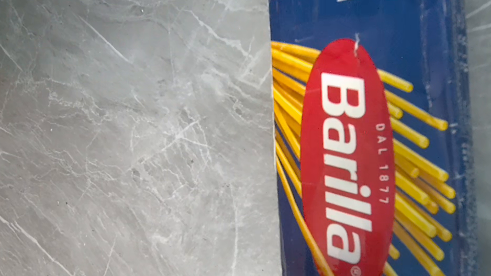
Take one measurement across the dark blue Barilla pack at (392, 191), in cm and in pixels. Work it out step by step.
True size: about 6.7 cm
Opposite edges: (279, 198), (473, 187)
Size in pixels = sqrt((473 - 279)^2 + (198 - 187)^2) = 194 px
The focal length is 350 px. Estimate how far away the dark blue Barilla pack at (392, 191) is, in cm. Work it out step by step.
Depth = focal length * true size / size in pixels = 350 * 6.7 / 194 = 12.1 cm
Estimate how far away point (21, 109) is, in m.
0.287
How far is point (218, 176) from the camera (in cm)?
19.6
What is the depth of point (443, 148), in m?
0.116
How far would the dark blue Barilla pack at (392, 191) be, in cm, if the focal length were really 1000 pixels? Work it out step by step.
Depth = focal length * true size / size in pixels = 1000 * 6.7 / 194 = 34.5 cm
